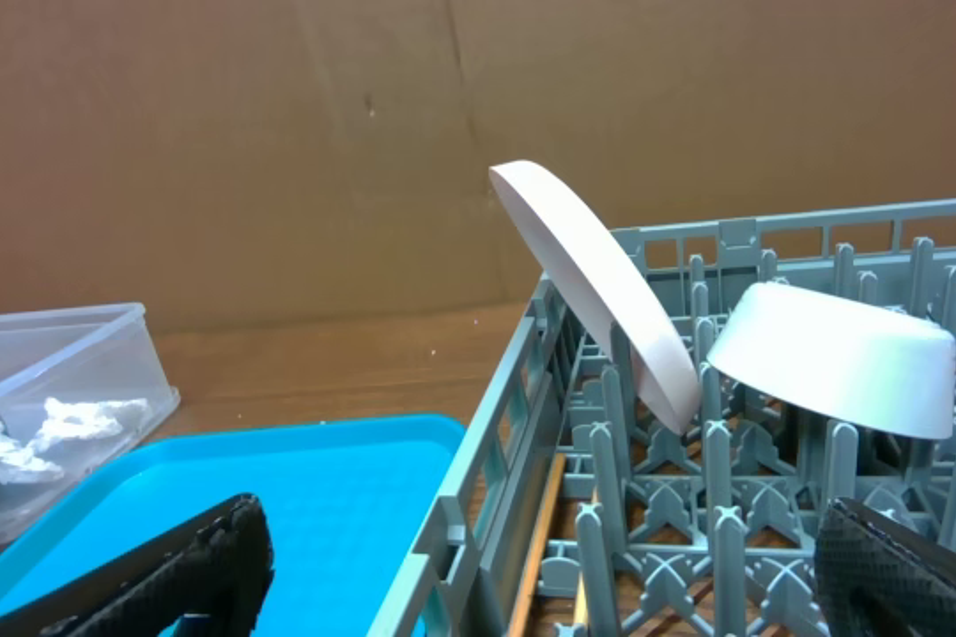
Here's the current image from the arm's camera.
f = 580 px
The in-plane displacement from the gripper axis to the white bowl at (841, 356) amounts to 13.0 cm right and 4.8 cm down.
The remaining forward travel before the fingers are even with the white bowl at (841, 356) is 14.8 cm.
